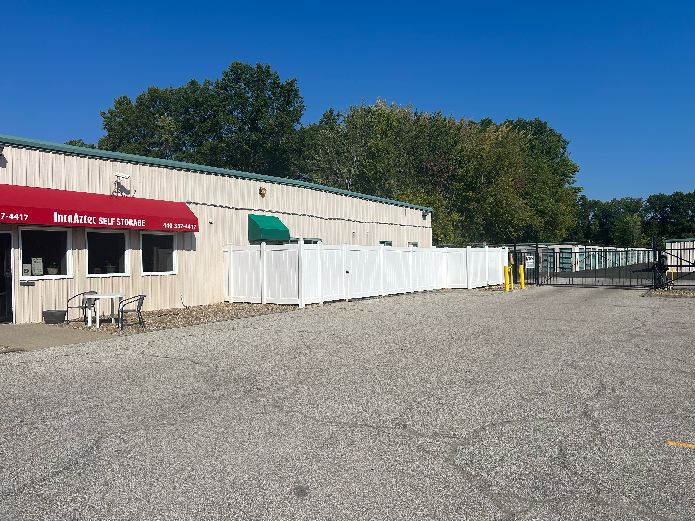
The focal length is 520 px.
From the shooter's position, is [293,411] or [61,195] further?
[61,195]

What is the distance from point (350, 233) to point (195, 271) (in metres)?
9.76

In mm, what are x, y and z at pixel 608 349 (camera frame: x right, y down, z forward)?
(4631, 1582, 9226)

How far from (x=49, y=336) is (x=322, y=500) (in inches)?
377

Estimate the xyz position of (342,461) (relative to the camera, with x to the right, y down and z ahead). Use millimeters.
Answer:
(-38, 1667, 4300)

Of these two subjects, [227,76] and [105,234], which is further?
[227,76]

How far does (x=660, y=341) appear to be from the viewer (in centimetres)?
1002

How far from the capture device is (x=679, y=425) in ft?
16.9

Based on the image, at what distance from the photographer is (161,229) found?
1524cm

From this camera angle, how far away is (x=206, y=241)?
57.5 feet

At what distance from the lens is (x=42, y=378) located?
746 centimetres

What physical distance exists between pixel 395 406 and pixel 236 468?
221 cm

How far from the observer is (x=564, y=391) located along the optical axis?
6.42 metres

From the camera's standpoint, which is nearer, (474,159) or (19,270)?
(19,270)

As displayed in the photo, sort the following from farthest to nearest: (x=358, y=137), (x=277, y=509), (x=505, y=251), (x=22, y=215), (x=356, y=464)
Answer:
1. (x=358, y=137)
2. (x=505, y=251)
3. (x=22, y=215)
4. (x=356, y=464)
5. (x=277, y=509)

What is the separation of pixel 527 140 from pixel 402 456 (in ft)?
197

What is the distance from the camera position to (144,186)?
51.3 feet

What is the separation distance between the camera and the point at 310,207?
22.3m

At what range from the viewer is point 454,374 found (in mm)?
7411

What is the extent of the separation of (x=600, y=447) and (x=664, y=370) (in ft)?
12.6

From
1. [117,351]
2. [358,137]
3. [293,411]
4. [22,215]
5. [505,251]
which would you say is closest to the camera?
[293,411]

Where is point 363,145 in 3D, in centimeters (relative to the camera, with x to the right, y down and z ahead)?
(138, -1013, 4582)

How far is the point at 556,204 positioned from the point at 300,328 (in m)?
55.7
